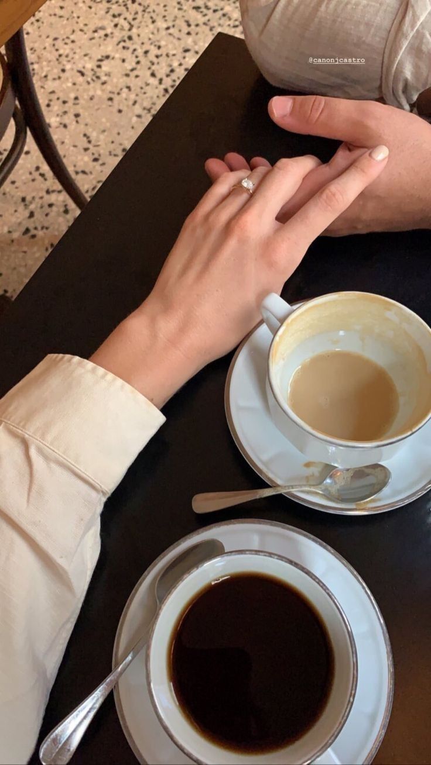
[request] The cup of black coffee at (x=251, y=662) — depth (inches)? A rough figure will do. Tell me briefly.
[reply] Somewhere near 17 inches.
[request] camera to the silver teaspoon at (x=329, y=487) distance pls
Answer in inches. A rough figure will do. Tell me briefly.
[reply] Around 19 inches.
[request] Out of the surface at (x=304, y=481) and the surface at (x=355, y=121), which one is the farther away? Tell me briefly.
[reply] Looks like the surface at (x=355, y=121).
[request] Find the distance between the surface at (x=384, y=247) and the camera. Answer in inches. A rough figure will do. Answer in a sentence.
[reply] It's about 23 inches away.
